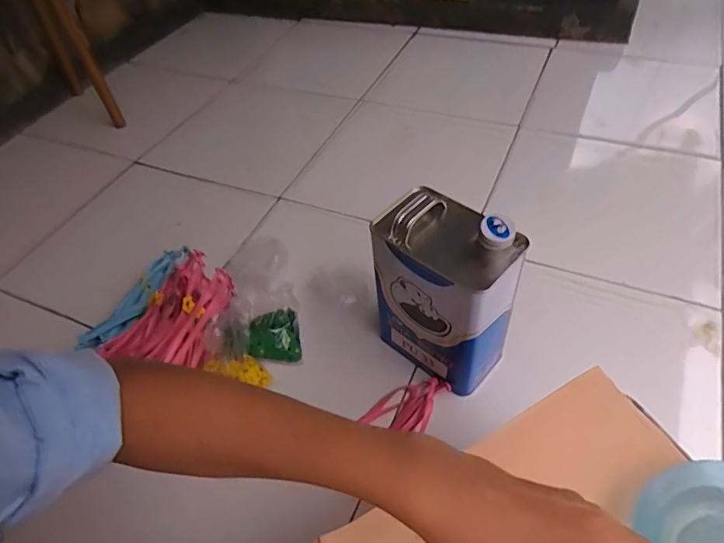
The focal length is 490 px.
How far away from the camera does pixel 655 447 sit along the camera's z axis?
1.226 ft

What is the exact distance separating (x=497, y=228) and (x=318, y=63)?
0.95 m

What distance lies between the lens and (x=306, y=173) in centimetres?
108.3

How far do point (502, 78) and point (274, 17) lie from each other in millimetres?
701

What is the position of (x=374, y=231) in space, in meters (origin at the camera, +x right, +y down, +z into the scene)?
(0.015, -0.048, 0.588)

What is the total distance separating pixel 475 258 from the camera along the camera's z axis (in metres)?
0.55

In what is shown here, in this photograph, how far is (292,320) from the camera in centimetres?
73.8

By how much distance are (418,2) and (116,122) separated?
33.98 inches

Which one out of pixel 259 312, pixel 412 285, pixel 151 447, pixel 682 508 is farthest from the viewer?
pixel 259 312

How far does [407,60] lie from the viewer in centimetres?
128.9

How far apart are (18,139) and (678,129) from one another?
1.77m

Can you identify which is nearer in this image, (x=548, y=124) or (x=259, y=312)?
(x=259, y=312)

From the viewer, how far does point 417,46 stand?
1.31 m

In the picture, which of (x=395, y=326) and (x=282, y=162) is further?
(x=282, y=162)

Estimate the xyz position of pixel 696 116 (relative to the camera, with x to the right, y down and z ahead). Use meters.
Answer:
(0.995, -0.461, 1.449)

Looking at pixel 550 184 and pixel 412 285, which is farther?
pixel 550 184

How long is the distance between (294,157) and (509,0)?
689mm

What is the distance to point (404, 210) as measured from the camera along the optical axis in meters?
0.58

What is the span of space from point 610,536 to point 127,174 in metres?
1.10

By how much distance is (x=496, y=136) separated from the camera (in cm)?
112.0

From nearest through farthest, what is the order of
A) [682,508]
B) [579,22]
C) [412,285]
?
[682,508] → [412,285] → [579,22]

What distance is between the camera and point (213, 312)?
0.71m

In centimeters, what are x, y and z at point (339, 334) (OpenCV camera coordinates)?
(-3.5, 9.9, 76.4)
